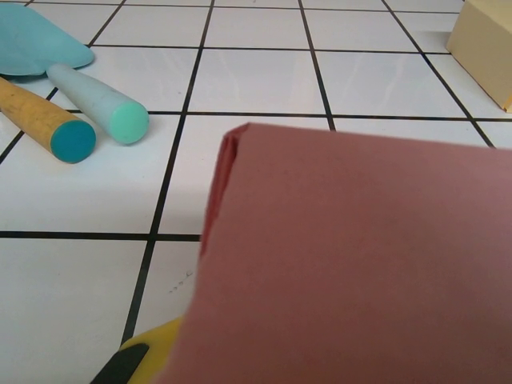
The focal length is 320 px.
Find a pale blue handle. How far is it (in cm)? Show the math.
Pixel: (100, 104)
Edge pixels: (86, 114), (109, 86)
Apparent span = sqrt((109 - 86)^2 + (114 - 86)^2) = 36 px
Actual span: about 2.1 cm
Distance from the camera = focal length * actual span / apparent span = 320 * 2.1 / 36 = 18.7 cm
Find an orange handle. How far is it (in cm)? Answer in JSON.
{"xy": [44, 124], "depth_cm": 16.9}
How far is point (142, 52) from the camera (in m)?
0.274
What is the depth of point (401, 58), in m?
0.277
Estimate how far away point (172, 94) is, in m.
0.231
